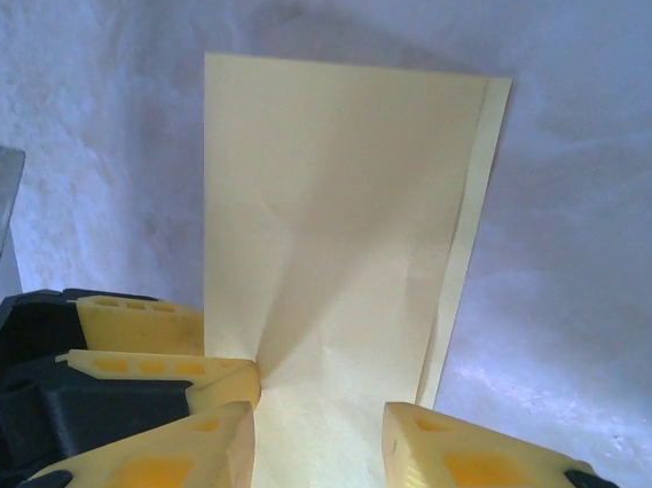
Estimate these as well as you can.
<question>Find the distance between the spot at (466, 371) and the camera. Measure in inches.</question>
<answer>About 4.8 in.</answer>
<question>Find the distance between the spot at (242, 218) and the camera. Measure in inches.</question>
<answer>About 6.4 in.</answer>
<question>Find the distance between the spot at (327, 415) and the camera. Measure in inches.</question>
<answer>About 6.2 in.</answer>
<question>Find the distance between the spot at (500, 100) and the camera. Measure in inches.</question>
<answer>About 4.0 in.</answer>
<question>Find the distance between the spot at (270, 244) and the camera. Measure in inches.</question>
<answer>About 6.2 in.</answer>
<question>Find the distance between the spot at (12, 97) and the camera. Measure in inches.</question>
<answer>About 15.5 in.</answer>
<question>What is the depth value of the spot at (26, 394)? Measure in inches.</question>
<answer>About 4.4 in.</answer>
